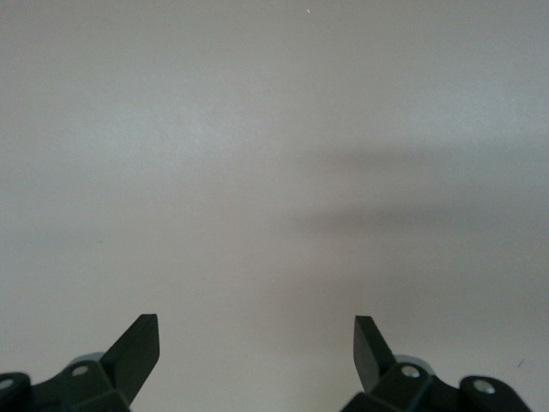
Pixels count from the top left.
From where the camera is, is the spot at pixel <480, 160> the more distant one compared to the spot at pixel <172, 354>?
no

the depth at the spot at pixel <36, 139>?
53.6 cm

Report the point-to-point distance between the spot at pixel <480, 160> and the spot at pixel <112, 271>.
63.0 cm

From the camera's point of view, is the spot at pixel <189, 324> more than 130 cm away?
no

